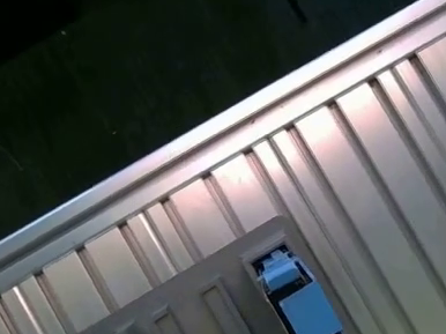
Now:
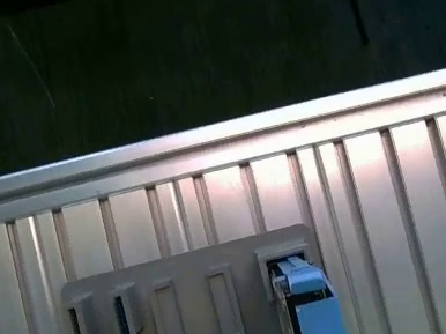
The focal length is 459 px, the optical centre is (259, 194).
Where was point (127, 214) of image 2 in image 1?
[108, 256]
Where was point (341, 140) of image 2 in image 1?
[292, 124]
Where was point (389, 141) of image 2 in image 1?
[339, 111]
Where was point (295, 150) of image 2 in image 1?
[251, 147]
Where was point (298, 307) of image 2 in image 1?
[282, 302]
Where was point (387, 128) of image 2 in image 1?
[333, 100]
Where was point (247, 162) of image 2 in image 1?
[208, 172]
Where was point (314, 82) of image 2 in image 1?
[266, 72]
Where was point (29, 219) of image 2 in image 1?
[14, 289]
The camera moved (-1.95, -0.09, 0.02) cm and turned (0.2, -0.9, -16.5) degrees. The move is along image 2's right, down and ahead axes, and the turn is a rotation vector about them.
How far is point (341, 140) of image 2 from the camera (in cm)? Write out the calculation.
Same point in image 1: (292, 124)
Lens distortion: small
With the camera's turn undone = (292, 124) rotated by (-0.2, 0.9, 16.5) degrees = (317, 139)
Disparity in x = 317 - 341 = -24 px
Pixels from centre = 317 - 259 = 58 px
Depth = (focal length × move right - pixels from centre × move ahead) / disparity = (459 × (-1.95) - 58 × 0.02) / (-24) = (-895.05 - 1.16) / (-24) = -896.21 / (-24) = 37.3 cm
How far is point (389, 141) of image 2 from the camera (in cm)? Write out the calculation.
Same point in image 1: (339, 111)
Lens distortion: small
With the camera's turn undone = (339, 111) rotated by (-0.2, 0.9, 16.5) degrees = (366, 140)
Disparity in x = 366 - 389 = -23 px
Pixels from centre = 366 - 259 = 107 px
Depth = (focal length × move right - pixels from centre × move ahead) / disparity = (459 × (-1.95) - 107 × 0.02) / (-23) = (-895.05 - 2.14) / (-23) = -897.19 / (-23) = 39.0 cm
